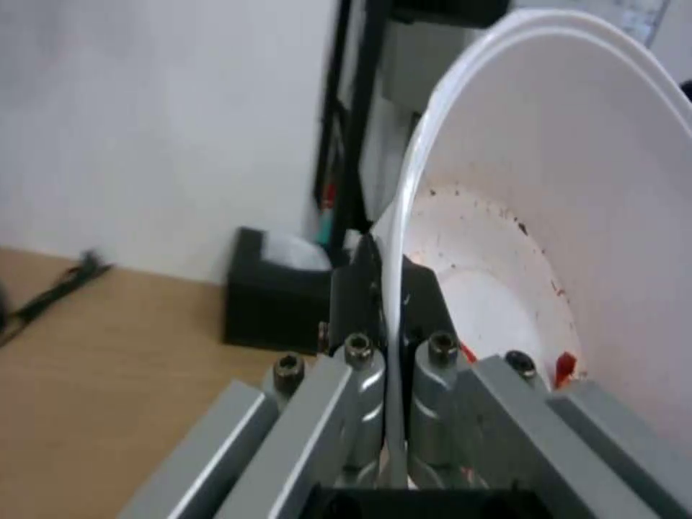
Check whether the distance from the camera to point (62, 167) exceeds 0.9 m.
No

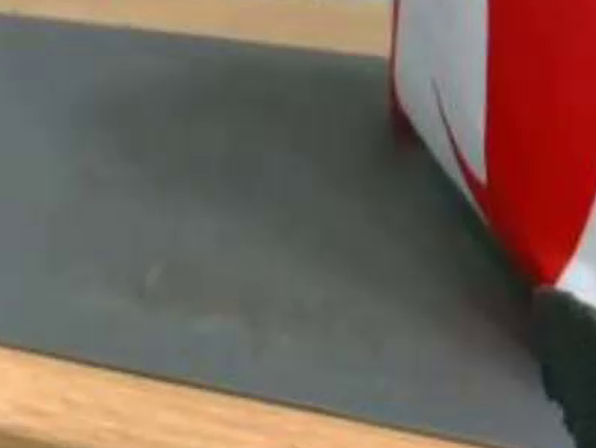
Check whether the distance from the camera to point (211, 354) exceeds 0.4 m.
No

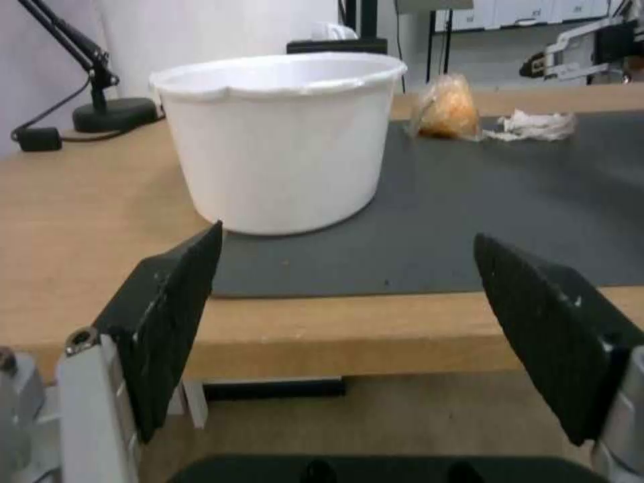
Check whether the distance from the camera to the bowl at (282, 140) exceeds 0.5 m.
No

